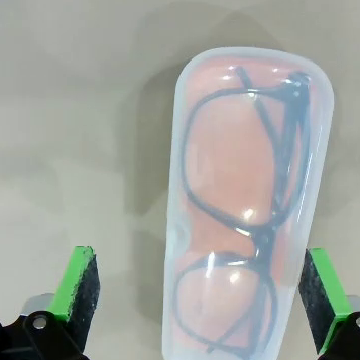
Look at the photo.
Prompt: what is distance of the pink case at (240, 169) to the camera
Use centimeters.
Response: 16 centimeters

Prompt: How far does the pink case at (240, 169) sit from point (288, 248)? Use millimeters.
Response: 48 millimeters

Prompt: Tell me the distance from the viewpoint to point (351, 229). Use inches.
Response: 7 inches

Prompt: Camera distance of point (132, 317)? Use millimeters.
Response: 197 millimeters

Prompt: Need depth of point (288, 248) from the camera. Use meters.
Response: 0.17 meters

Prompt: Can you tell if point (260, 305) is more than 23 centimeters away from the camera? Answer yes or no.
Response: No

